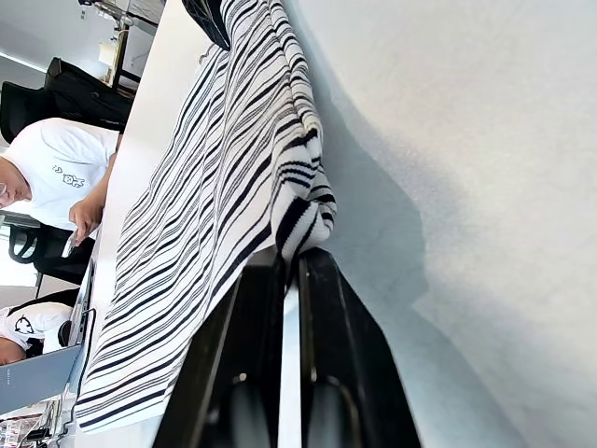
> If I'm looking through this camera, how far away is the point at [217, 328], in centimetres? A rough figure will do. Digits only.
6
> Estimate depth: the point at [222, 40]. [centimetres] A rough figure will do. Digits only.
24
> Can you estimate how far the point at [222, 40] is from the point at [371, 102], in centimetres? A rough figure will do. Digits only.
19
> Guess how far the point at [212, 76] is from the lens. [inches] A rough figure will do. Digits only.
10
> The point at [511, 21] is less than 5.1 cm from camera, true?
Nope.
